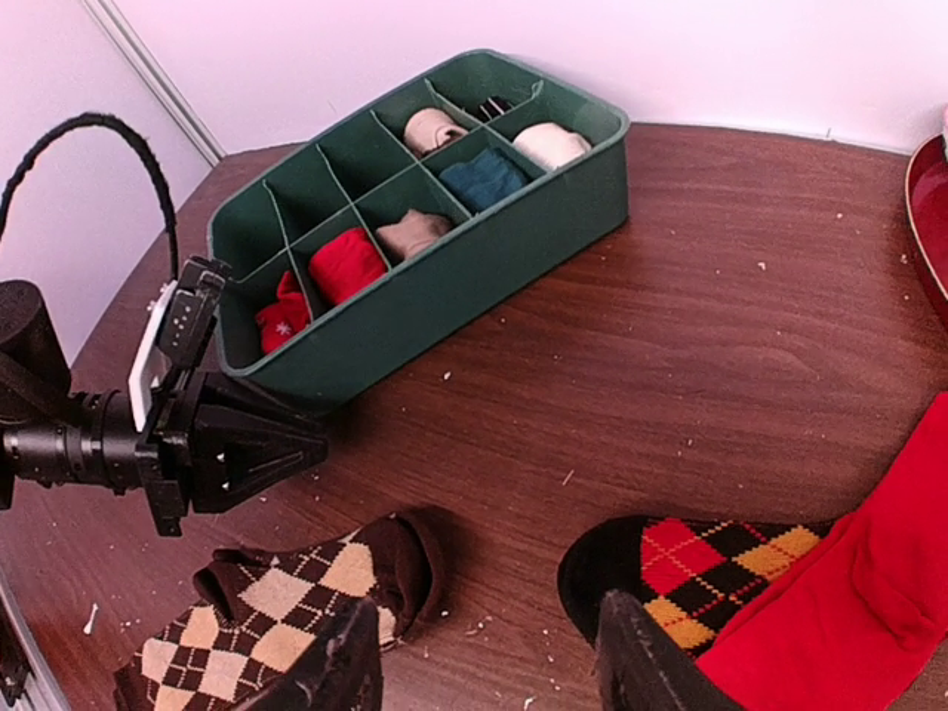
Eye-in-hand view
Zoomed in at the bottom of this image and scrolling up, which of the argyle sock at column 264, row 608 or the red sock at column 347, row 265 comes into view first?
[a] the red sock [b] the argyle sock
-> b
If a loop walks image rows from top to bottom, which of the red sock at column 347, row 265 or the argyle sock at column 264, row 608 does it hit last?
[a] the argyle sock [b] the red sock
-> a
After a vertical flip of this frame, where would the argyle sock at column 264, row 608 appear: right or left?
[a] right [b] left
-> b
